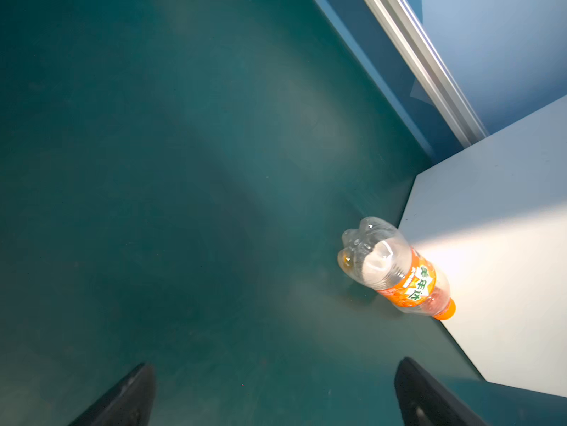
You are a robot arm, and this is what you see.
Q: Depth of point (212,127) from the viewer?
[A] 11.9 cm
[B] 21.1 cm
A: [B]
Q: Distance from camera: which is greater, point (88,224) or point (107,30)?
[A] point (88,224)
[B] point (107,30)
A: [B]
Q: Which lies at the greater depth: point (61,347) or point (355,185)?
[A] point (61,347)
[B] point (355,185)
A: [B]
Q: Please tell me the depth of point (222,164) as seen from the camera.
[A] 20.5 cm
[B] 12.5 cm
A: [A]
